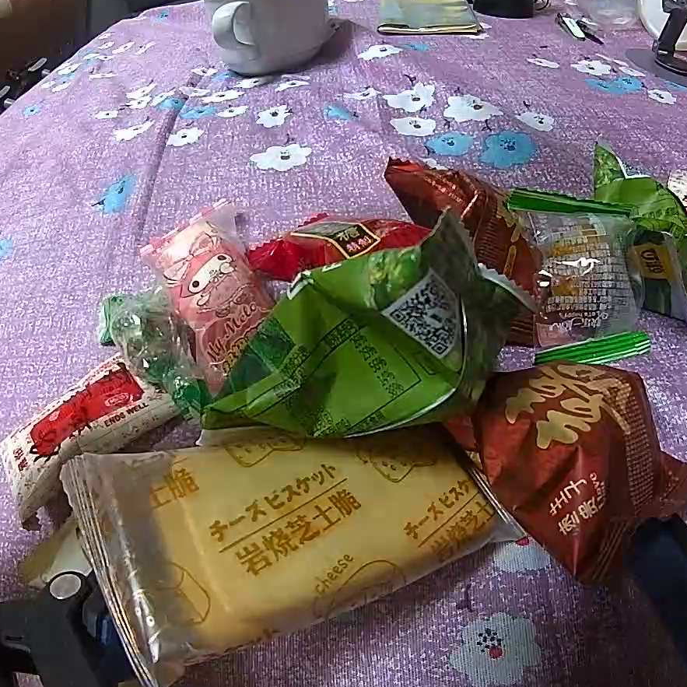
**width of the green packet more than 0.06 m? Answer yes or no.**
No.

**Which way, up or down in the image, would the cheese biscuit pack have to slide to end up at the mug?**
Up.

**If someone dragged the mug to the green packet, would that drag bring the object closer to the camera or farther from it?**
Closer.

